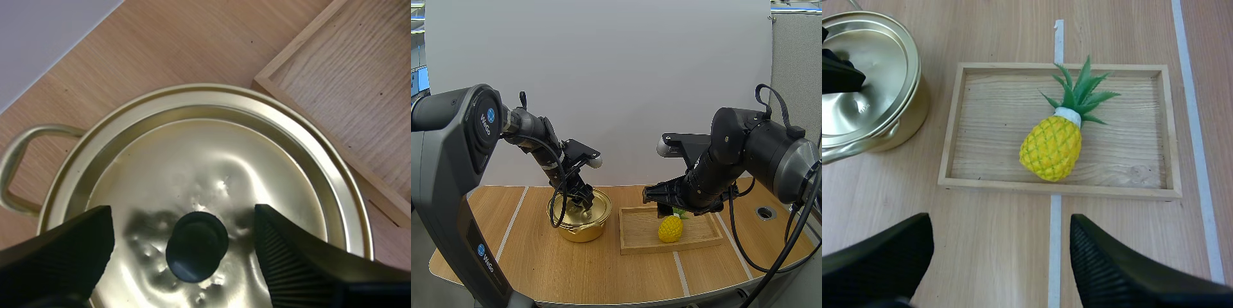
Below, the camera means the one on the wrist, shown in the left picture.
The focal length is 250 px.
Please give distance of point (375, 71) from the black knob at (197, 246). Reply in plain English. -> Close to 8.0 inches.
Please give distance of the tray at (360, 83) from the dented gold lid at (192, 161). Reply in plain English. -> Close to 6.3 inches.
Please give distance of point (74, 245) from point (286, 108). Reply in plain English. -> Close to 4.6 inches.
Please give distance of point (300, 95) from point (169, 145). Reply in plain English. -> Close to 4.8 inches.
Please give distance of point (350, 38) from point (316, 113). Reply in plain English. -> Close to 2.9 inches.
